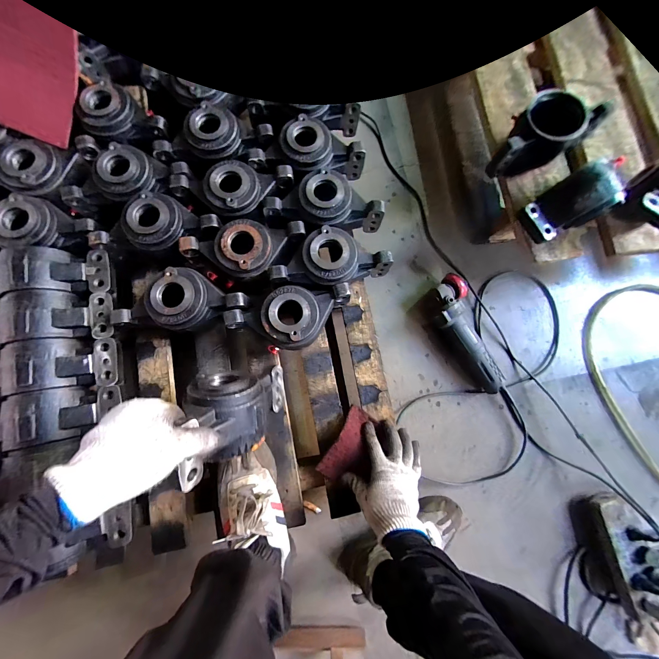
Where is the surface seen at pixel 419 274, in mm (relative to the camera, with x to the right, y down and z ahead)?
(223, -136, 686)

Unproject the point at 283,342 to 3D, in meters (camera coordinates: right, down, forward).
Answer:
(-0.078, 0.023, 0.475)

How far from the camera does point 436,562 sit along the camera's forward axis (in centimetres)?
35.8

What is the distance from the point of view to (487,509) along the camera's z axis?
597 millimetres

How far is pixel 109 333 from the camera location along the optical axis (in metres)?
0.487

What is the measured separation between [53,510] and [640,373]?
980 mm

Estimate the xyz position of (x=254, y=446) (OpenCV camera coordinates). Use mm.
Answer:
(-108, 169, 402)

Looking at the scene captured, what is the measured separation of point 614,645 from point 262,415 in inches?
33.94

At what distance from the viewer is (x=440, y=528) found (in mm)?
551

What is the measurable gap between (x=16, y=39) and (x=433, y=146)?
851 mm

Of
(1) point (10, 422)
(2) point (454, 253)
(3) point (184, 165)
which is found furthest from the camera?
(2) point (454, 253)

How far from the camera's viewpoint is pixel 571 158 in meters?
0.592

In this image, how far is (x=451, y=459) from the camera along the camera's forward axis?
2.041 feet

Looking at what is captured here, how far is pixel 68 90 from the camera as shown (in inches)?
20.10

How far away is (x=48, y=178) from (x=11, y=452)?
465 mm

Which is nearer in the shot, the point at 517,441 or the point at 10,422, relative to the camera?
the point at 10,422

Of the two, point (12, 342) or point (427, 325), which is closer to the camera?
point (12, 342)

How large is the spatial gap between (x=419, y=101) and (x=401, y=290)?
0.523m

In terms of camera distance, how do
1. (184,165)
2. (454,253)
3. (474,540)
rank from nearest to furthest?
(184,165) → (474,540) → (454,253)

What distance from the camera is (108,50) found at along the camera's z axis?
0.567m

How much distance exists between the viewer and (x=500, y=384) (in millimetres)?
599

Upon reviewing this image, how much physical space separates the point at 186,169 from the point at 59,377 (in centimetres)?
42.3
